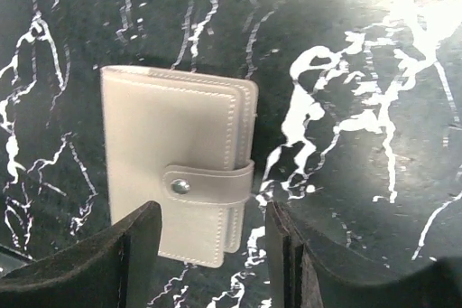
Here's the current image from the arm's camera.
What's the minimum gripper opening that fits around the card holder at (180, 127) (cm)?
around 8.2 cm
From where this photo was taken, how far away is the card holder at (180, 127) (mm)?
around 177 mm
